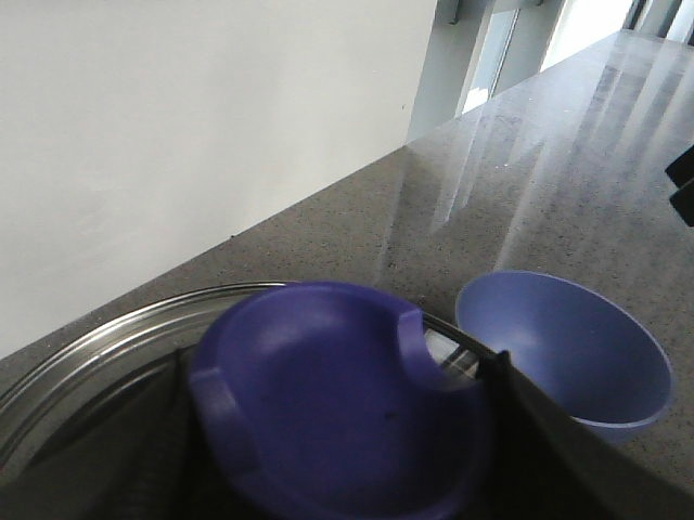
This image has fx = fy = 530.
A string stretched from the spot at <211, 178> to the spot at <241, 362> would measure 37 centimeters.
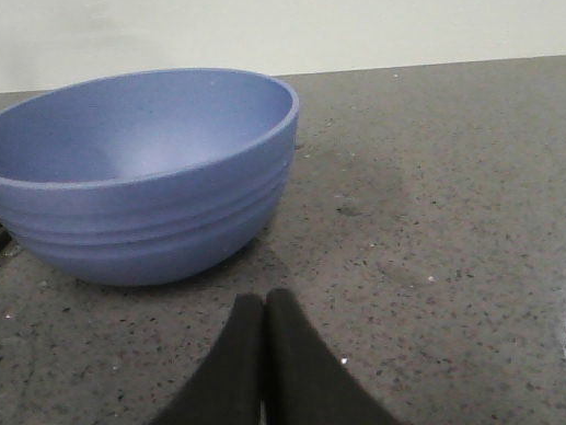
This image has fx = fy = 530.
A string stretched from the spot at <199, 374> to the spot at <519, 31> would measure 57 centimeters.
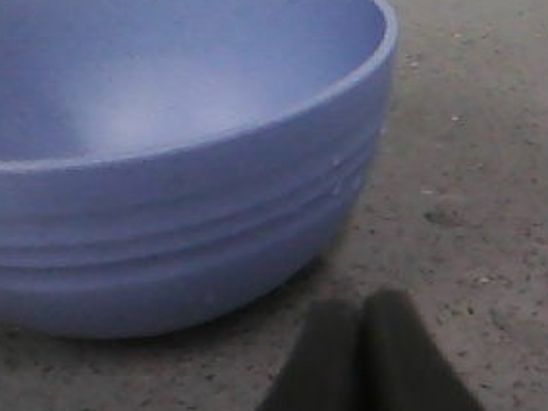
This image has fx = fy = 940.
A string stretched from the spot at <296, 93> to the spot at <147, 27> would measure 6 centimeters.
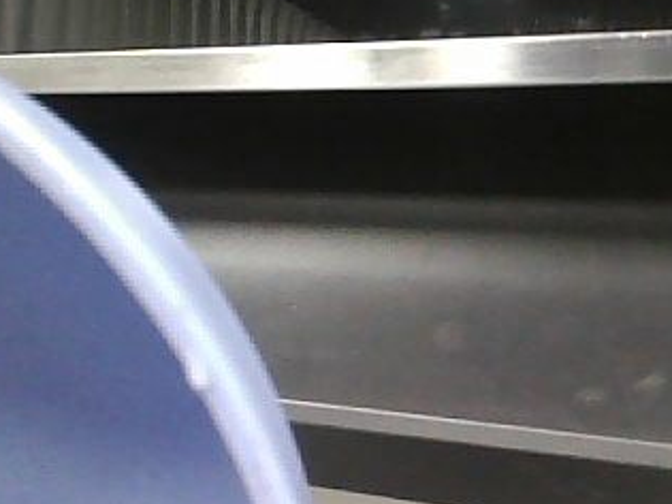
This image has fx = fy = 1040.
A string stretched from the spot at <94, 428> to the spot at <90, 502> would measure 1 centimeter.
